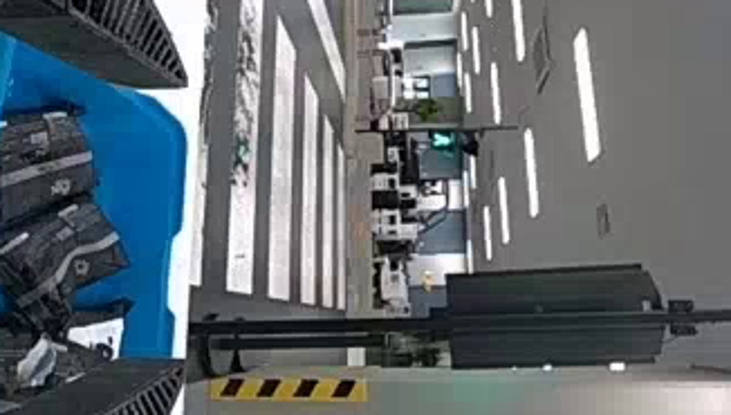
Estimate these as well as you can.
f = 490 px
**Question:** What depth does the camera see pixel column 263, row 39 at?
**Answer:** roughly 3.50 m

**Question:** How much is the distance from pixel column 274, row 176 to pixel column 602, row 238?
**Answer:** roughly 2.92 m

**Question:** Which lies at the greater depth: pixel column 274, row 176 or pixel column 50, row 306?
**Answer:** pixel column 274, row 176

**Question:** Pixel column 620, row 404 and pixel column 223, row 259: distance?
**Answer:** roughly 2.09 m

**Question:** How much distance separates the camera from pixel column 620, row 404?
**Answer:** roughly 2.17 m

